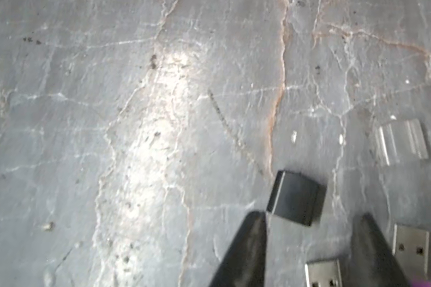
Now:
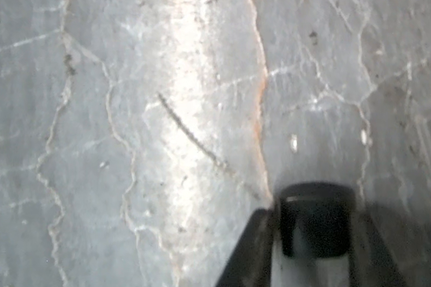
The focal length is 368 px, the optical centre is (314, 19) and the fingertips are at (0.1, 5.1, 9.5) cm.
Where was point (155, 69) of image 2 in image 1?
[211, 74]
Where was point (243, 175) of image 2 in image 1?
[255, 155]
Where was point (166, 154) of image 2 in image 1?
[204, 132]
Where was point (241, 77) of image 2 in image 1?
[267, 87]
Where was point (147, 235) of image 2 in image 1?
[174, 192]
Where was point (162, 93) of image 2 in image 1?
[211, 90]
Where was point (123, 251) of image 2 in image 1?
[152, 204]
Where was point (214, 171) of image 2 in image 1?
[235, 149]
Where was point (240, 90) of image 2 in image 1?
[265, 95]
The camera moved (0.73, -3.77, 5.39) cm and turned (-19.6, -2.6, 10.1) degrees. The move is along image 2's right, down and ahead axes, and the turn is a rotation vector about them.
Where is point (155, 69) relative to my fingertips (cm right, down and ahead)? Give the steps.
Same point in image 1: (211, 74)
Lens distortion: small
Without the rotation = (211, 74) rotated by (19.6, 2.6, -10.1) degrees = (229, -37)
Parallax in y = -37 - 69 = -106 px
Pixels from centre = -37 - 19 = -56 px
Depth = (focal length × move down - pixels from centre × move ahead) / parallax = (368 × (-3.77) - (-56) × 5.39) / (-106) = (-1387.36 - (-301.84)) / (-106) = -1085.52 / (-106) = 10.2 cm
Right of the camera = (x - centre x) × depth / focal length = (155 - 314) × 10.2 / 368 = -4.4 cm
Down from the camera = (y - centre y) × depth / focal length = (69 - 19) × 10.2 / 368 = 1.4 cm
From the fingertips = (right, down, depth) - fingertips = (-4.4, 1.4, 10.2) - (0.1, 5.1, 9.5) = (-4.5, -3.7, 0.7) cm
Is that point where the fingertips would close? no
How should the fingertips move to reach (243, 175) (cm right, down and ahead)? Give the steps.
Same point in image 1: (255, 155)
Lens distortion: small
Without the rotation = (255, 155) rotated by (19.6, 2.6, -10.1) degrees = (288, 30)
Parallax in y = 30 - 175 = -145 px
Pixels from centre = 30 - 19 = 11 px
Depth = (focal length × move down - pixels from centre × move ahead) / parallax = (368 × (-3.77) - 11 × 5.39) / (-145) = (-1387.36 - 59.29) / (-145) = -1446.65 / (-145) = 10.0 cm
Right of the camera ≈ -1.9 cm
Down from the camera ≈ 4.0 cm
From the fingertips = (right, down, depth) - fingertips = (-1.9, 4.0, 10.0) - (0.1, 5.1, 9.5) = (-2.0, -1.1, 0.5) cm
Is that point where the fingertips would close? maybe
